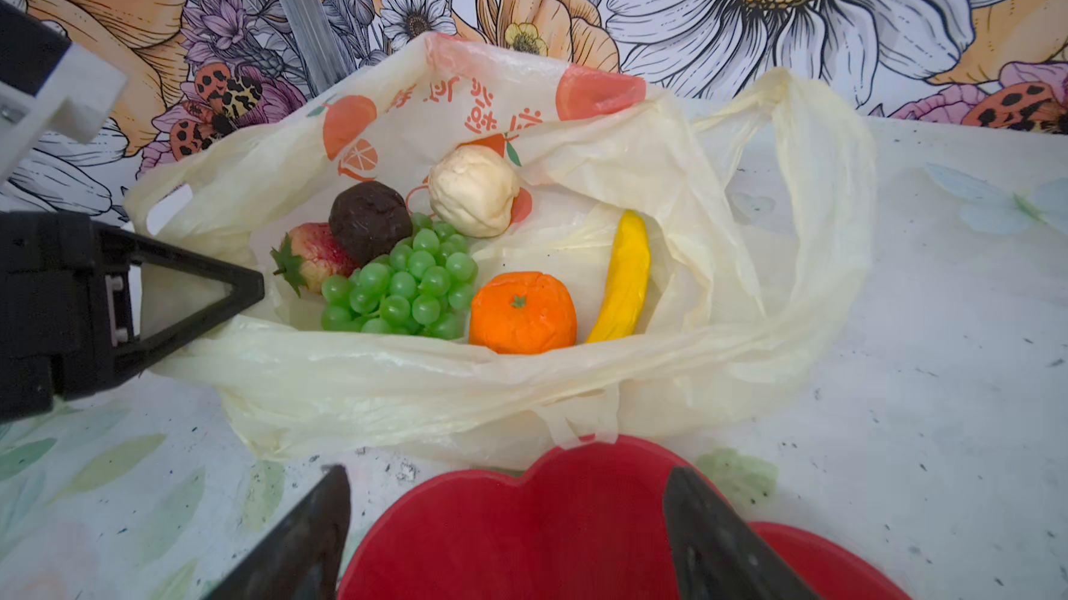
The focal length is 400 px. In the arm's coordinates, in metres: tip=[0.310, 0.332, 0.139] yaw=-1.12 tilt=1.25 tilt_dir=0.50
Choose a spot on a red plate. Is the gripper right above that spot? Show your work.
Red plate: at (558, 533)
Where the gripper would land: (540, 583)
Gap right in the picture ≈ 0.010 m
Gap up in the picture ≈ 0.016 m
Picture right, in the arm's axes = (cos(yaw), sin(yaw)) = (cos(-1.12), sin(-1.12)) = (0.436, -0.900)
Picture up, in the arm's axes = (-sin(yaw), cos(yaw)) = (0.900, 0.436)
Move = gap right × picture right + gap up × picture up = 0.010 × (0.436, -0.900) + 0.016 × (0.900, 0.436) = (0.019, -0.002) m
Goal = tip + move = (0.310, 0.332) + (0.019, -0.002) = (0.329, 0.330) m
Length of the move = √(0.019² + (-0.002)²) = 0.019 m
Lined up (within 0.02 m)? 0.019 < 0.02, so yes
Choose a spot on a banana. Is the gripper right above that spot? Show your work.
Banana: at (626, 287)
Where the gripper would land: (540, 583)
Gap right in the picture ≈ 0.065 m
Gap up in the picture ≈ 0.139 m
Picture right, in the arm's axes = (cos(yaw), sin(yaw)) = (cos(-1.12), sin(-1.12)) = (0.436, -0.900)
Picture up, in the arm's axes = (-sin(yaw), cos(yaw)) = (0.900, 0.436)
Move = gap right × picture right + gap up × picture up = 0.065 × (0.436, -0.900) + 0.139 × (0.900, 0.436) = (0.153, 0.002) m
Goal = tip + move = (0.310, 0.332) + (0.153, 0.002) = (0.463, 0.334) m
Length of the move = √(0.153² + 0.002²) = 0.153 m
Lined up (within 0.02 m)? 0.153 ≥ 0.02, so no
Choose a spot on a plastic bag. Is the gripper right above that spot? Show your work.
Plastic bag: at (594, 135)
Where the gripper would land: (540, 583)
Gap right in the picture ≈ 0.058 m
Gap up in the picture ≈ 0.225 m
Picture right, in the arm's axes = (cos(yaw), sin(yaw)) = (cos(-1.12), sin(-1.12)) = (0.436, -0.900)
Picture up, in the arm's axes = (-sin(yaw), cos(yaw)) = (0.900, 0.436)
Move = gap right × picture right + gap up × picture up = 0.058 × (0.436, -0.900) + 0.225 × (0.900, 0.436) = (0.228, 0.046) m
Goal = tip + move = (0.310, 0.332) + (0.228, 0.046) = (0.538, 0.378) m
Length of the move = √(0.228² + 0.046²) = 0.233 m
Lined up (within 0.02 m)? 0.233 ≥ 0.02, so no
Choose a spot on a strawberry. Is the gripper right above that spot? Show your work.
Strawberry: at (309, 257)
Where the gripper would land: (540, 583)
Gap right in the picture ≈ -0.154 m
Gap up in the picture ≈ 0.180 m
Picture right, in the arm's axes = (cos(yaw), sin(yaw)) = (cos(-1.12), sin(-1.12)) = (0.436, -0.900)
Picture up, in the arm's axes = (-sin(yaw), cos(yaw)) = (0.900, 0.436)
Move = gap right × picture right + gap up × picture up = -0.154 × (0.436, -0.900) + 0.180 × (0.900, 0.436) = (0.095, 0.217) m
Goal = tip + move = (0.310, 0.332) + (0.095, 0.217) = (0.405, 0.549) m
Length of the move = √(0.095² + 0.217²) = 0.237 m
Lined up (within 0.02 m)? 0.237 ≥ 0.02, so no
